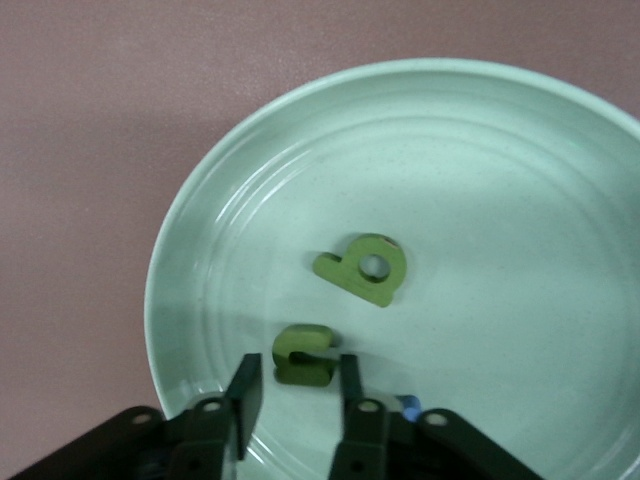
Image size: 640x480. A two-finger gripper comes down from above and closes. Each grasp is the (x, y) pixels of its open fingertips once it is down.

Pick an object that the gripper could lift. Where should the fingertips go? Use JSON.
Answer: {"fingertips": [[254, 342], [360, 354]]}

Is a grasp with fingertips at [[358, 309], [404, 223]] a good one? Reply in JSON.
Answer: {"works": true}

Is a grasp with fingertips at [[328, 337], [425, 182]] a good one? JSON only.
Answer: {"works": false, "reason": "blocked"}

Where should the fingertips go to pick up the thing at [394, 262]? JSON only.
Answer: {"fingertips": [[339, 309], [393, 206]]}

